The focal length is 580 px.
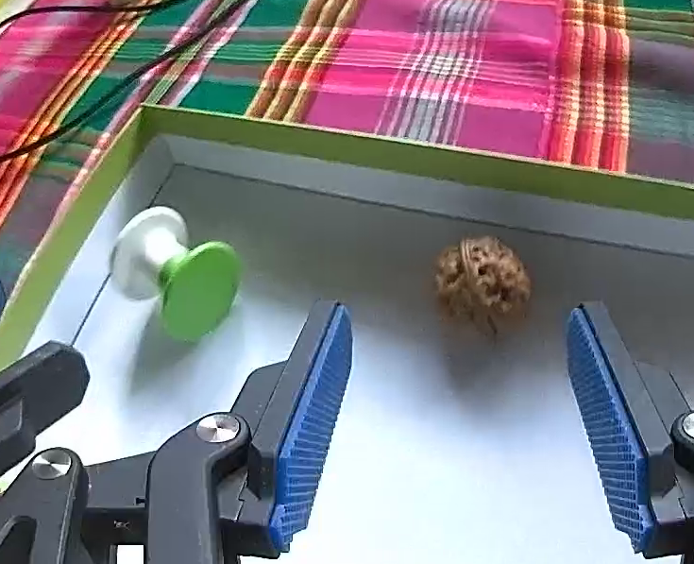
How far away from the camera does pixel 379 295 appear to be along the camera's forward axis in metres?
0.187

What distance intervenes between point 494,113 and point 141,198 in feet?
0.474

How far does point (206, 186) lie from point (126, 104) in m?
0.086

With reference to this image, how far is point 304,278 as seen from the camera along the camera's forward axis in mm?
196

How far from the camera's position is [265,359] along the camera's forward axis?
186mm

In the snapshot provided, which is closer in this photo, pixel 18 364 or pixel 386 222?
pixel 18 364

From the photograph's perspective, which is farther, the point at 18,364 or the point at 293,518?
the point at 18,364

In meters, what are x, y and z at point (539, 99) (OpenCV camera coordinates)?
(0.076, -0.071, 0.213)

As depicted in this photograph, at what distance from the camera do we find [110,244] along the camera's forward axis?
213 mm

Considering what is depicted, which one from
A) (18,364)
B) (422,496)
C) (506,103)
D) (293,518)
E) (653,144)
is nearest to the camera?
(293,518)

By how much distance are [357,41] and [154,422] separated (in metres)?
0.186

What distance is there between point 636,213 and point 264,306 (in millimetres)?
122

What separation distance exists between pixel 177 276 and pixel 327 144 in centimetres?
6.4

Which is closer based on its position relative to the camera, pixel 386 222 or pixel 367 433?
pixel 367 433

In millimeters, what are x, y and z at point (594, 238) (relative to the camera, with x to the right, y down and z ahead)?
(79, -12, 174)

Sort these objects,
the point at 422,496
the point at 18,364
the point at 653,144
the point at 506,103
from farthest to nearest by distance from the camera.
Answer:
the point at 506,103
the point at 653,144
the point at 422,496
the point at 18,364

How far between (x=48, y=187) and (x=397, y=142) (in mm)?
182

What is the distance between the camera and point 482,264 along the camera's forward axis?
0.514ft

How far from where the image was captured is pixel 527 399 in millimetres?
160

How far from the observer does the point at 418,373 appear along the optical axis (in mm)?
172

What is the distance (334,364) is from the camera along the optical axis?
0.112m

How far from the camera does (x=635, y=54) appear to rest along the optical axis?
0.211 meters

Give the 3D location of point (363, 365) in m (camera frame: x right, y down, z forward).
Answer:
(0.004, 0.026, 0.178)
